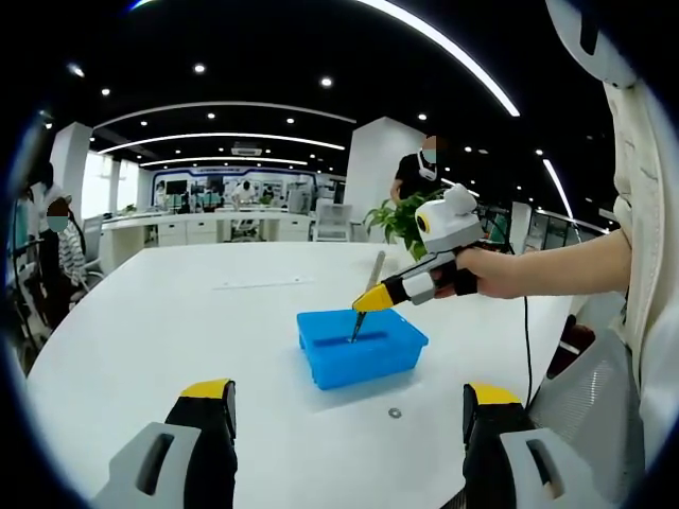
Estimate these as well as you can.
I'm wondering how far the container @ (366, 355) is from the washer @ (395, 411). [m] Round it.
0.08 metres
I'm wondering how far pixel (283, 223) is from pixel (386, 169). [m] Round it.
1.65 metres
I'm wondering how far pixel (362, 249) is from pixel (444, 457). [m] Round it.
1.07 metres
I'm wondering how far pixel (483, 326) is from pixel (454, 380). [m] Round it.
0.25 metres
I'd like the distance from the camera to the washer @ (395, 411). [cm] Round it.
23 centimetres
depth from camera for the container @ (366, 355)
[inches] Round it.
10 inches
